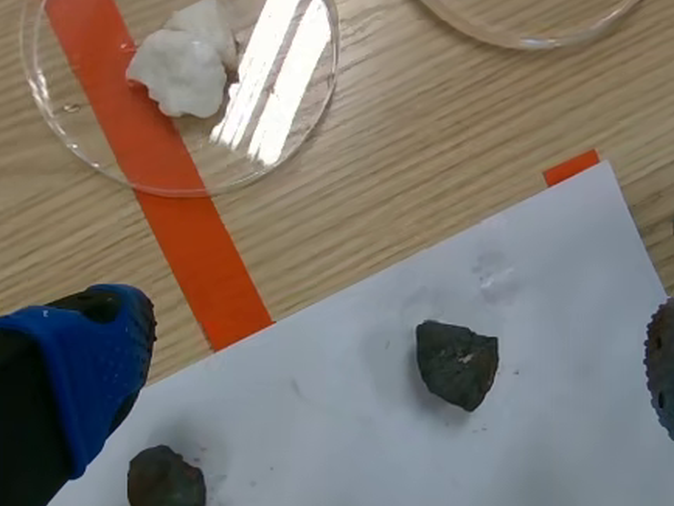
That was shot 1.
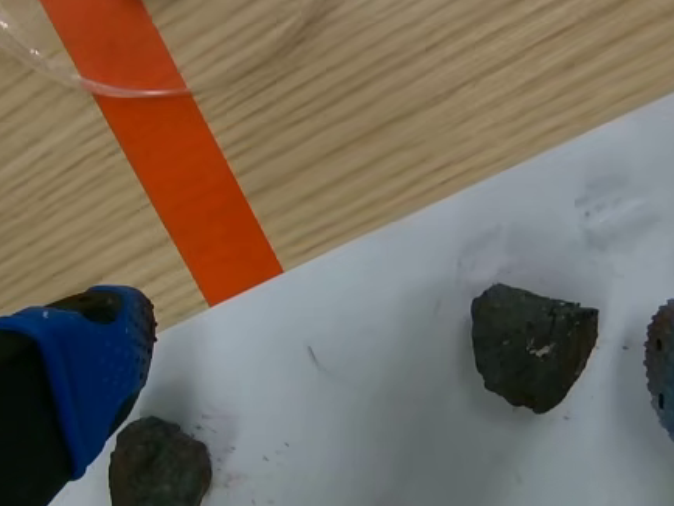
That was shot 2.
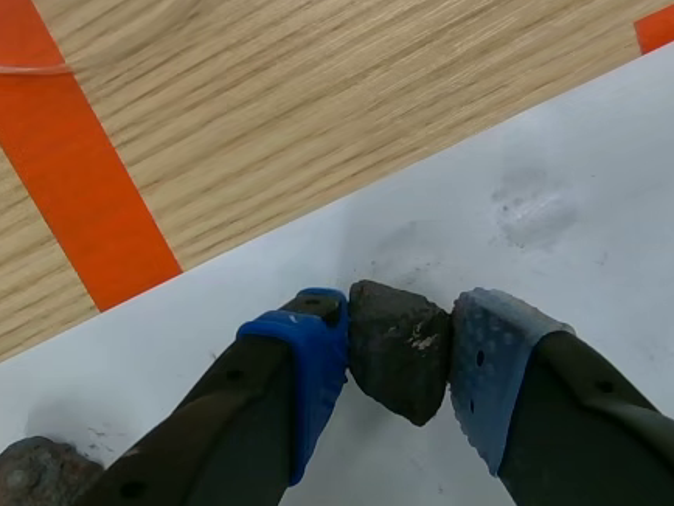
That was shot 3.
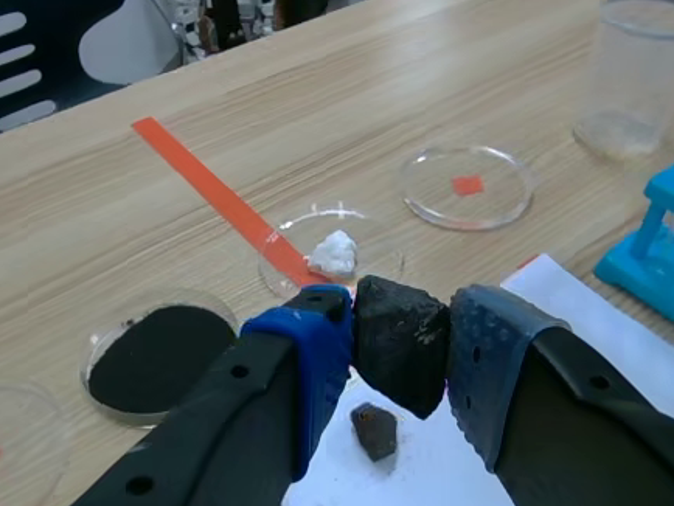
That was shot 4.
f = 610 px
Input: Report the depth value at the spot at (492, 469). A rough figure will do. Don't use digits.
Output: Thirteen centimetres.
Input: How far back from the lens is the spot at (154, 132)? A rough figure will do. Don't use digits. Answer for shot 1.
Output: Eighteen centimetres.
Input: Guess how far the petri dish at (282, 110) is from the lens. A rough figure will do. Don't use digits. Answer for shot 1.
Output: Nineteen centimetres.
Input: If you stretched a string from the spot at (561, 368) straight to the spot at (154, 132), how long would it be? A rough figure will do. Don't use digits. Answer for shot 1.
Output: Fourteen centimetres.
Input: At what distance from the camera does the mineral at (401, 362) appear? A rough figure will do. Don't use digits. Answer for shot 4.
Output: Fourteen centimetres.
